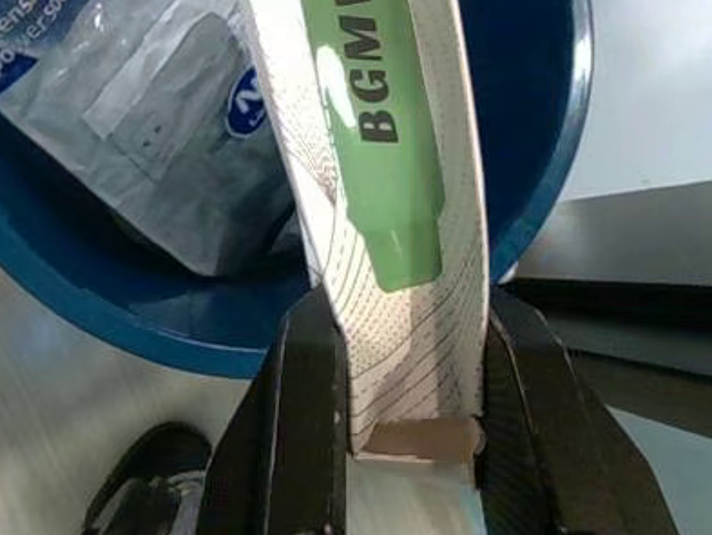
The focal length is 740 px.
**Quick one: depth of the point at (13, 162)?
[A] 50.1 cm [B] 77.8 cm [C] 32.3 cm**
C

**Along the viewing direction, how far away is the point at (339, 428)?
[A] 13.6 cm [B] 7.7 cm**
B

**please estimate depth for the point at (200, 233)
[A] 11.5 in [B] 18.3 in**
B

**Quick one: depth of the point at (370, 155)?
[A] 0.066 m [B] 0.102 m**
B

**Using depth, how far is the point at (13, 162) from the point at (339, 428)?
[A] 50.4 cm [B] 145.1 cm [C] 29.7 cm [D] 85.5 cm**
C

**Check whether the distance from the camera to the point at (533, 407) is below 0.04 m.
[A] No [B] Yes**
A

